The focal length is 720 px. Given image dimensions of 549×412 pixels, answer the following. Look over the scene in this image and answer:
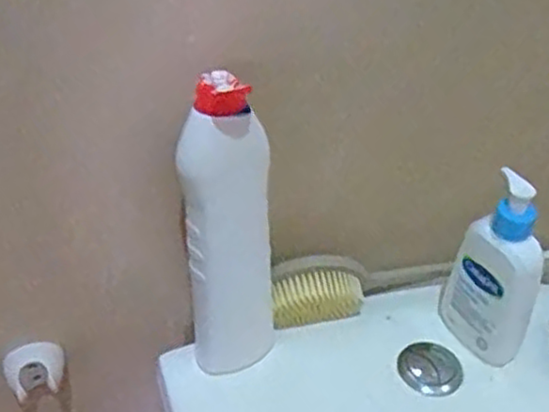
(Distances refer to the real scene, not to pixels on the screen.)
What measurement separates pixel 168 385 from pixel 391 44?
1.108 feet

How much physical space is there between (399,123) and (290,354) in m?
0.222

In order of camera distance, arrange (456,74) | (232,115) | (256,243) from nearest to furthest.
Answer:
(232,115) < (256,243) < (456,74)

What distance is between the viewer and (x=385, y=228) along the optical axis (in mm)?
673

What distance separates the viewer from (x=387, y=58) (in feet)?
1.962

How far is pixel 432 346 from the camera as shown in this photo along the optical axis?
2.090ft

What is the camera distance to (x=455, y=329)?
64.7 cm

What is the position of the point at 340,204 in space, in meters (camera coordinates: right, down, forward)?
(0.060, -0.001, 0.651)

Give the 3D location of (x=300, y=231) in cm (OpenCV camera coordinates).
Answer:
(2.3, 2.3, 64.9)

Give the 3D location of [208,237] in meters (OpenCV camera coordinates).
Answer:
(-0.049, 0.023, 0.539)

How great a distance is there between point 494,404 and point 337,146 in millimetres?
254

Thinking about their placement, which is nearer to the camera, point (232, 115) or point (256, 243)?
point (232, 115)

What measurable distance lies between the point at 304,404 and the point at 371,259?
0.496 feet

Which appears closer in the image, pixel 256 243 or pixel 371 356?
pixel 256 243

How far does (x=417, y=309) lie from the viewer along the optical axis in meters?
0.665

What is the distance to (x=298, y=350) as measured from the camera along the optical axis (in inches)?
24.79

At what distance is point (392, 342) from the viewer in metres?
0.639

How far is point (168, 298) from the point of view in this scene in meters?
0.658

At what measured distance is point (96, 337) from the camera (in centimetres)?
65.2

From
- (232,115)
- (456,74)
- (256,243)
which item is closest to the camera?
(232,115)

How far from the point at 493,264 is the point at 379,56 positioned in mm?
193

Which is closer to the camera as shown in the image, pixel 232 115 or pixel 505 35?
pixel 232 115

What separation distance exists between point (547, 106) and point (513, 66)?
59mm
